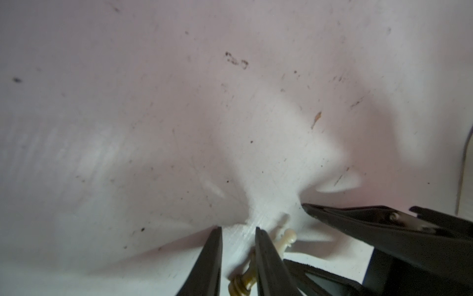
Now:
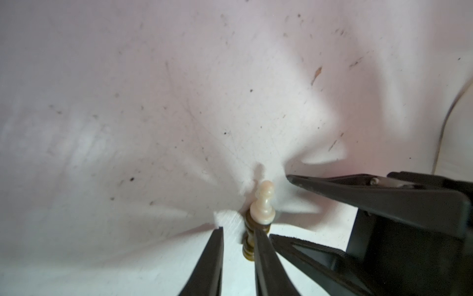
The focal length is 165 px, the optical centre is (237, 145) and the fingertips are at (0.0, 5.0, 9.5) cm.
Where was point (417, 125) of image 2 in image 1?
[434, 150]
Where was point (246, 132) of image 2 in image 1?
[248, 178]
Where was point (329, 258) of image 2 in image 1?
[344, 291]
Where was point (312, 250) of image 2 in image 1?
[325, 281]
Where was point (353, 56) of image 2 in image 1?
[354, 97]
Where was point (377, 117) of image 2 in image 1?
[386, 148]
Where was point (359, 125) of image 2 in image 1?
[366, 158]
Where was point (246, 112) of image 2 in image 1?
[247, 161]
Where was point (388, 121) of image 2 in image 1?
[399, 150]
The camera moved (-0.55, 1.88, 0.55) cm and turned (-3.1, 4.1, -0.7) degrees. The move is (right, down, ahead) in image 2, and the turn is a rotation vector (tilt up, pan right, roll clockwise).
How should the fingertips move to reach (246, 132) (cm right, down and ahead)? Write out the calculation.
Match in image 1: (248, 178)
Lens distortion: small, but non-square pixels can throw off triangulation
Estimated depth ≈ 8.8 cm
Right of the camera = (x − centre x) × depth ÷ focal length = (246 − 237) × 8.8 ÷ 165 = 0.5 cm
Down from the camera = (y − centre y) × depth ÷ focal length = (132 − 145) × 8.8 ÷ 165 = -0.7 cm
Offset = (right, down, depth) − fingertips = (0.5, -0.7, 8.8) − (0.0, 5.0, 9.5) = (0.5, -5.7, -0.7) cm
Between the fingers? no
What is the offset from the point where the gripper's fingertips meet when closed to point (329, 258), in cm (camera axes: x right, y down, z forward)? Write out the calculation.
Match in image 1: (344, 291)
Lens distortion: small, but non-square pixels can throw off triangulation
Estimated depth ≈ 13.1 cm
Right of the camera ≈ 7.4 cm
Down from the camera ≈ 8.4 cm
Offset = (right, down, depth) − fingertips = (7.4, 8.4, 13.1) − (0.0, 5.0, 9.5) = (7.4, 3.4, 3.6) cm
Between the fingers? no
